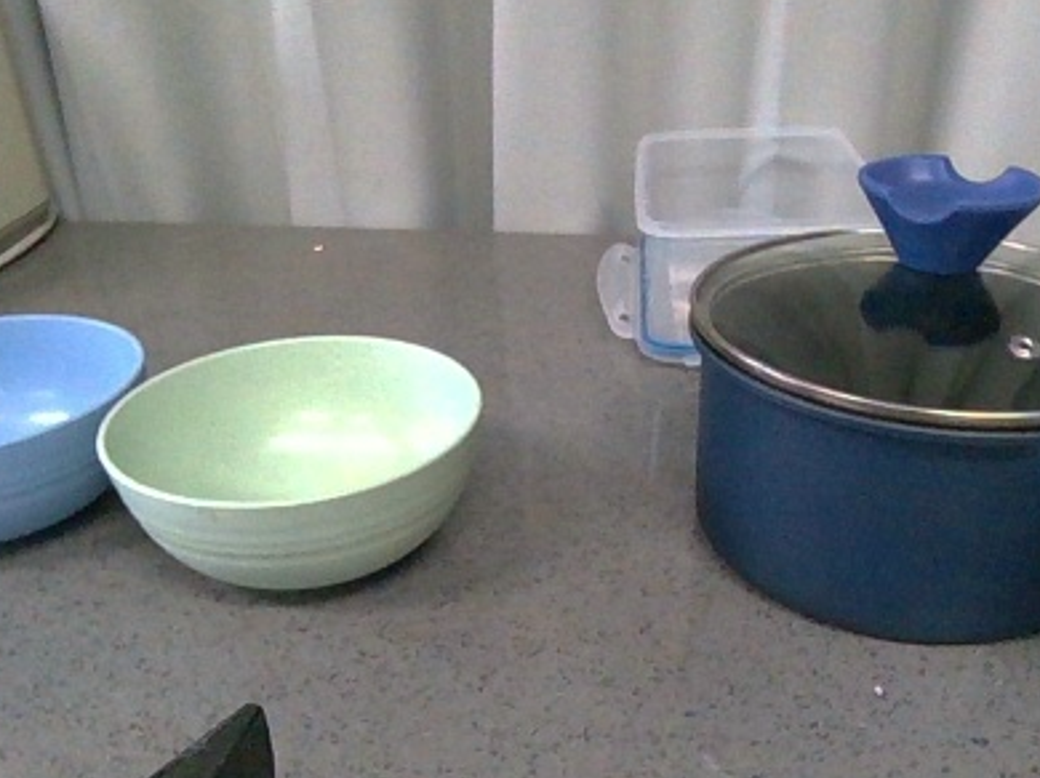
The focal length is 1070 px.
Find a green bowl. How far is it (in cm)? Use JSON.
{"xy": [294, 454], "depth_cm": 43.6}
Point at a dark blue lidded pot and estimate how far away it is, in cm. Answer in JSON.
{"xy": [945, 435], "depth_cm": 30.6}
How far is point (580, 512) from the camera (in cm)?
43.2
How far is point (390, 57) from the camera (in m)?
0.707
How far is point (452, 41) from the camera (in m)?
0.720
